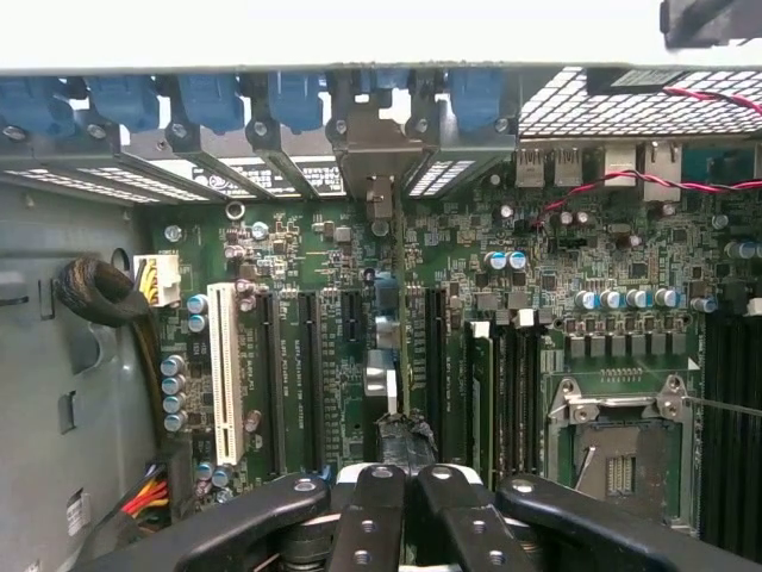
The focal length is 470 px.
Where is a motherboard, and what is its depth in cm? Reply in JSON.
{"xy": [536, 330], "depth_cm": 22.4}
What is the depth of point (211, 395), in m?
0.23
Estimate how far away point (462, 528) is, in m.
0.08
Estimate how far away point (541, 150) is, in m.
0.21
